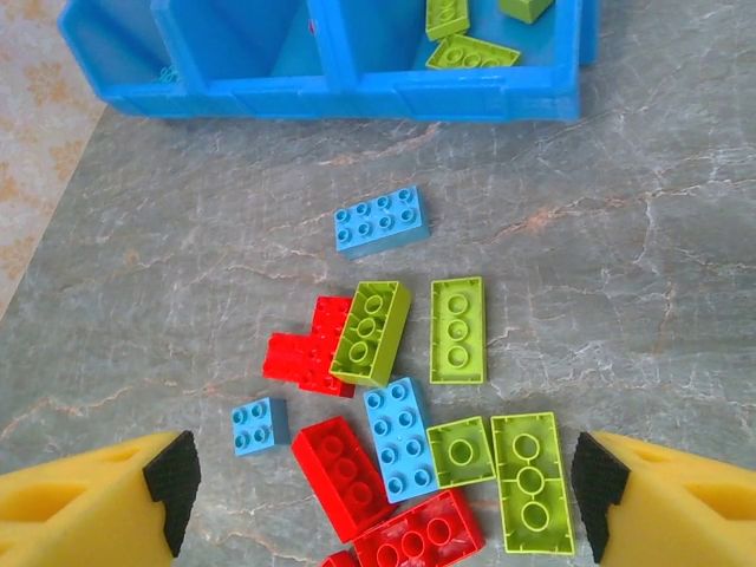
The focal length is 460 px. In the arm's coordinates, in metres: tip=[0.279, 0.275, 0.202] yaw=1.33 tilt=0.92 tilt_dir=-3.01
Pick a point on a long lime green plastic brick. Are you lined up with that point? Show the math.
Long lime green plastic brick: at (534, 502)
Where the gripper would land if lowered vertically: (525, 458)
Offset right in the picture ≈ 0.002 m
Offset up in the picture ≈ -0.020 m
Picture right, in the arm's axes = (cos(yaw), sin(yaw)) = (cos(1.33), sin(1.33)) = (0.238, 0.971)
Picture up, in the arm's axes = (-sin(yaw), cos(yaw)) = (-0.971, 0.238)
Move = offset right × picture right + offset up × picture up = 0.002 × (0.238, 0.971) + (-0.020) × (-0.971, 0.238) = (0.020, -0.003) m
Goal = tip + move = (0.279, 0.275) + (0.020, -0.003) = (0.299, 0.272) m
Length of the move = √(0.020² + (-0.003)²) = 0.02022 m
Lined up (within 0.02 m)? 0.02022 ≥ 0.02, so no
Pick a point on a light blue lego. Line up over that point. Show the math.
Light blue lego: at (397, 416)
Where the gripper would land if lowered vertically: (525, 458)
Offset right in the picture ≈ -0.069 m
Offset up in the picture ≈ 0.023 m
Picture right, in the arm's axes = (cos(yaw), sin(yaw)) = (cos(1.33), sin(1.33)) = (0.238, 0.971)
Picture up, in the arm's axes = (-sin(yaw), cos(yaw)) = (-0.971, 0.238)
Move = offset right × picture right + offset up × picture up = -0.069 × (0.238, 0.971) + 0.023 × (-0.971, 0.238) = (-0.039, -0.062) m
Goal = tip + move = (0.279, 0.275) + (-0.039, -0.062) = (0.240, 0.213) m
Length of the move = √((-0.039)² + (-0.062)²) = 0.073 m
Lined up already (within 0.02 m)? 0.073 ≥ 0.02, so no
